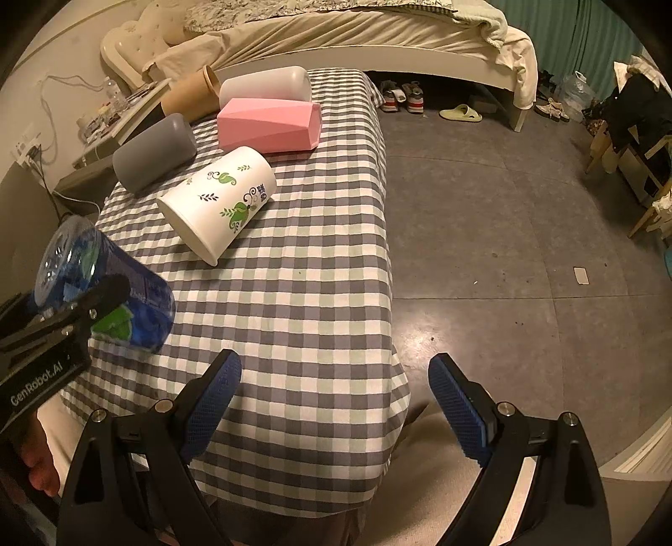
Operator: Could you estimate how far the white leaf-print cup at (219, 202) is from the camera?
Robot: 0.158 metres
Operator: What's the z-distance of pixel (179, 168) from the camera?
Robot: 0.268 metres
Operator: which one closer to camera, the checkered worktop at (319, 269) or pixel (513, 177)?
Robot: The checkered worktop at (319, 269)
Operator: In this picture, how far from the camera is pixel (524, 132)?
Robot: 1.007 metres
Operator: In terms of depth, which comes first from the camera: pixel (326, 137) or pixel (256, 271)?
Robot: Pixel (256, 271)
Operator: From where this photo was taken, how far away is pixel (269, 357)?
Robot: 0.163 metres
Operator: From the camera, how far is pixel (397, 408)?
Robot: 0.163 metres
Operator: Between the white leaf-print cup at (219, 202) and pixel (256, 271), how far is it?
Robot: 0.060 metres
